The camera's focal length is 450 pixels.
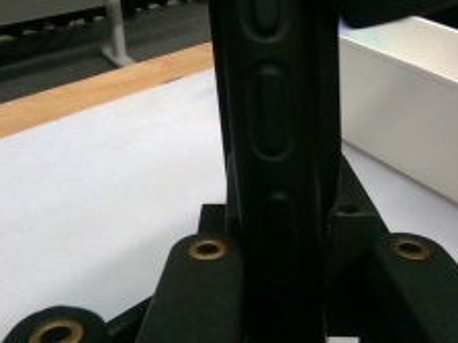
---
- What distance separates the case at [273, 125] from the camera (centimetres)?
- Approx. 6.6 centimeters.
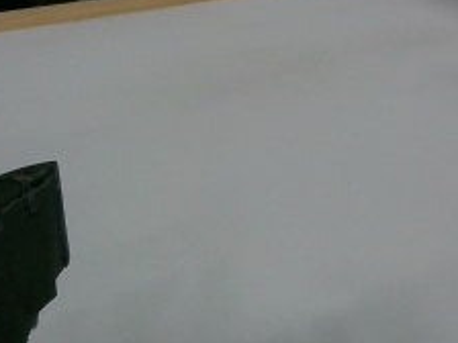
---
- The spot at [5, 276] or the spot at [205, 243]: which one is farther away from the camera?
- The spot at [205, 243].
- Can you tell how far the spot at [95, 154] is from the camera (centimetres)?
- Approx. 25.2 centimeters.
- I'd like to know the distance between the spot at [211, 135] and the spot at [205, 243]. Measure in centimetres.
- Approx. 8.2 centimeters.
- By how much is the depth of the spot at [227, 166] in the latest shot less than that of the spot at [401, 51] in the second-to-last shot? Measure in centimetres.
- 16.8 centimeters.
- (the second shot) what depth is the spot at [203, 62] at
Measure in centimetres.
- Approx. 33.6 centimeters.
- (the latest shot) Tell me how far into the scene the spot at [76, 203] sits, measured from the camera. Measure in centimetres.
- Approx. 22.4 centimeters.
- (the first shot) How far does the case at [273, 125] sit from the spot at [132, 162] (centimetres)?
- Approx. 31.2 centimeters.
